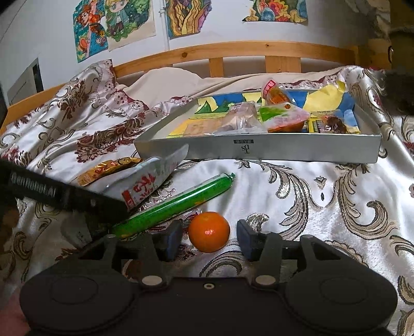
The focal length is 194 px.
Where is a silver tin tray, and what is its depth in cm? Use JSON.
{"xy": [259, 151], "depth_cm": 22.0}
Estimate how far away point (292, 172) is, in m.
0.192
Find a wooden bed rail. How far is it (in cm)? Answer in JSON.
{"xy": [233, 51], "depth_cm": 53.5}
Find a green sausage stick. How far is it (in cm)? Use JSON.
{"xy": [176, 204], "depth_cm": 18.4}
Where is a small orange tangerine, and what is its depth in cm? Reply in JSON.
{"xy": [208, 231], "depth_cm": 13.0}
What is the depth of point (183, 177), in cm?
22.1
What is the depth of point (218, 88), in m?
0.508
